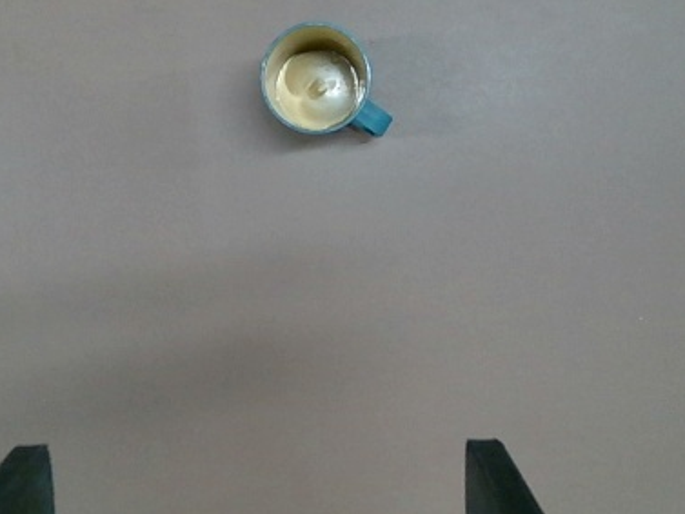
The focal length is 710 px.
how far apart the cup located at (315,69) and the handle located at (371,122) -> About 2.8 in
